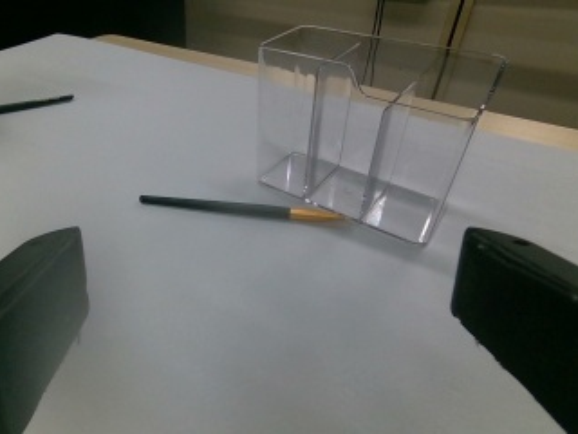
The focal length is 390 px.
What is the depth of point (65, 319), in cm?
8.0
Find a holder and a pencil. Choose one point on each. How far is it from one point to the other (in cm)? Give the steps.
Holder: pixel (372, 102), depth: about 20.9 cm
Pencil: pixel (306, 214), depth: about 26.2 cm
Gap in the image plane: about 6.5 cm
Depth gap = 26.2 - 20.9 = 5.3 cm
Straight-line distance = sqrt(gap in the image plane^2 + depth gap^2) = sqrt(6.5^2 + 5.3^2) = 8.4 cm
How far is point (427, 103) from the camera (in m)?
0.250
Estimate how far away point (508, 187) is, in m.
0.289
